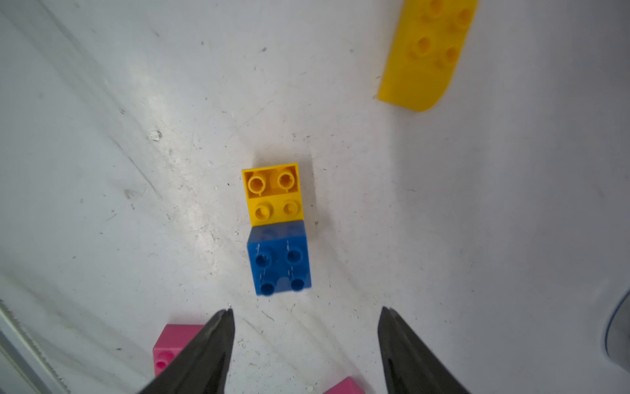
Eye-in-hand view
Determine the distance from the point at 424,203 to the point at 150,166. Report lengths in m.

0.183 meters

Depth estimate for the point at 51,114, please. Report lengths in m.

0.118 meters

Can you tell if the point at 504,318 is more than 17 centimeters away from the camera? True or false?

True

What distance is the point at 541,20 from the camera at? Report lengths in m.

0.134 meters

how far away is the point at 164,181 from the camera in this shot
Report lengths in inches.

5.3 inches

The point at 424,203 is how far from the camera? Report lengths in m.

0.161 meters

